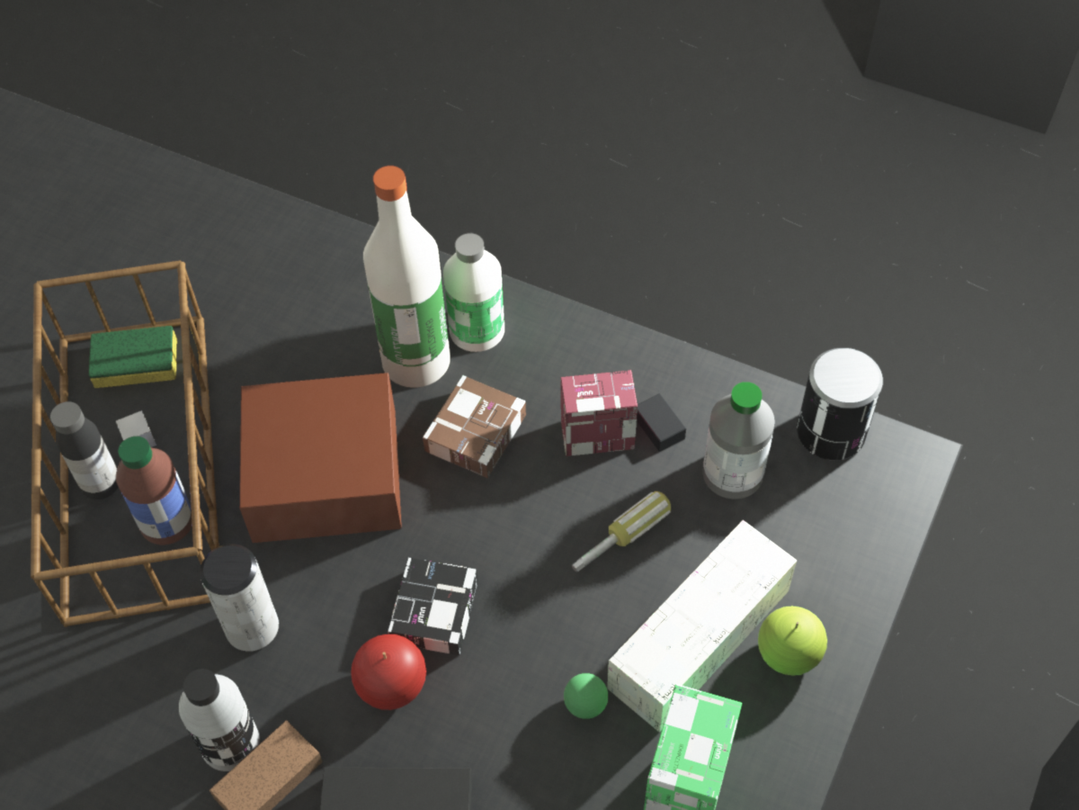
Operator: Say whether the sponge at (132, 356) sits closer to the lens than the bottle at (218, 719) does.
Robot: no
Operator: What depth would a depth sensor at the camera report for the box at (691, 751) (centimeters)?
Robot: approx. 128 cm
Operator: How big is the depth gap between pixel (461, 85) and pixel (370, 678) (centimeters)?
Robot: approx. 148 cm
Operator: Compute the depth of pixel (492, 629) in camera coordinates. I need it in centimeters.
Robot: approx. 151 cm
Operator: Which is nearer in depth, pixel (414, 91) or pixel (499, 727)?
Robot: pixel (499, 727)
